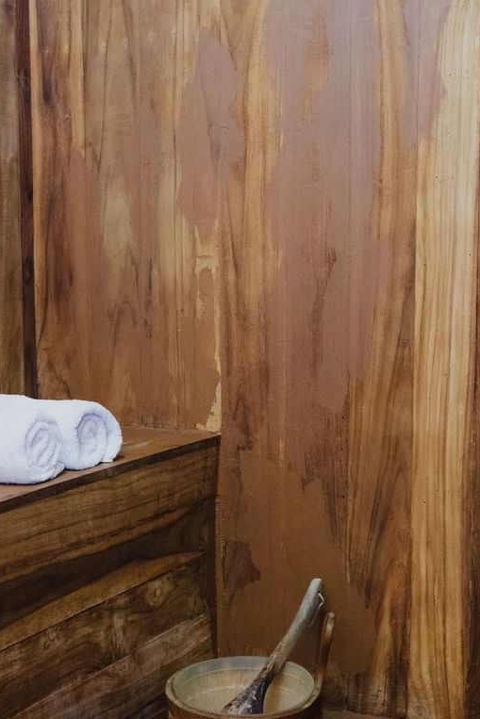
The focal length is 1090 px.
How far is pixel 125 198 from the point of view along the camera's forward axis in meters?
2.23

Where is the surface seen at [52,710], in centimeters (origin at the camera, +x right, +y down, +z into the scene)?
(-31, 57, 173)

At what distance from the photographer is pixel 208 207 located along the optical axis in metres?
2.16

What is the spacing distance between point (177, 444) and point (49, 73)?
82 cm

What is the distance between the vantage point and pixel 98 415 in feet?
6.16

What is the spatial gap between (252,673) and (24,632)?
0.47 m

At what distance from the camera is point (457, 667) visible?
6.53ft

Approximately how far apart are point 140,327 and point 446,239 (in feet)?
2.14

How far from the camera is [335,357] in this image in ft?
6.76

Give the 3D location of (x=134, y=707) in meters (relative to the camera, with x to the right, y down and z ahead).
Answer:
(-0.19, 0.63, 1.95)

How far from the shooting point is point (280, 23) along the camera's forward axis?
2072 millimetres

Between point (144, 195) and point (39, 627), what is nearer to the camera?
point (39, 627)

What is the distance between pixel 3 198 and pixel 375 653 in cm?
118

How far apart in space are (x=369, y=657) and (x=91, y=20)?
4.50ft

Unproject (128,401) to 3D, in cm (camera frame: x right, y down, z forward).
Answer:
(-23, 9, 226)

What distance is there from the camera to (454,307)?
1956 mm

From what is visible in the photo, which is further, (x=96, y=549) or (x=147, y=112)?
(x=147, y=112)

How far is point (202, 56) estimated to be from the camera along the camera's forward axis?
214 cm

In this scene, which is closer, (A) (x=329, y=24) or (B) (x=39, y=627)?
(B) (x=39, y=627)

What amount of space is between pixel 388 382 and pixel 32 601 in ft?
2.51

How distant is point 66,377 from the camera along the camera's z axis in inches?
91.5
